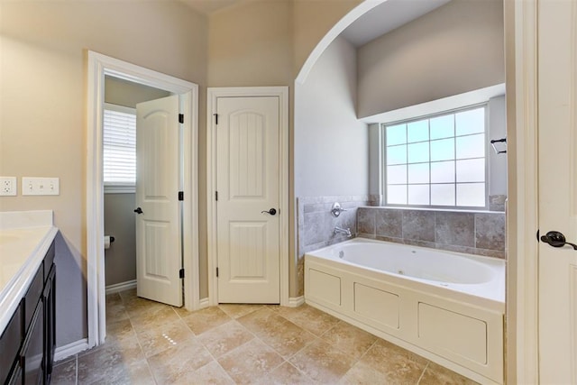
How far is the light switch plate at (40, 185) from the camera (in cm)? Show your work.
Endpoints: (21, 186), (59, 186)
Physical span ≈ 23.8 cm
Apparent span = 59 - 21 = 38 px
Focal length ≈ 240 px
Distance from the camera = focal length · physical span / apparent span = 240 · 23.8 / 38 = 150.3 cm
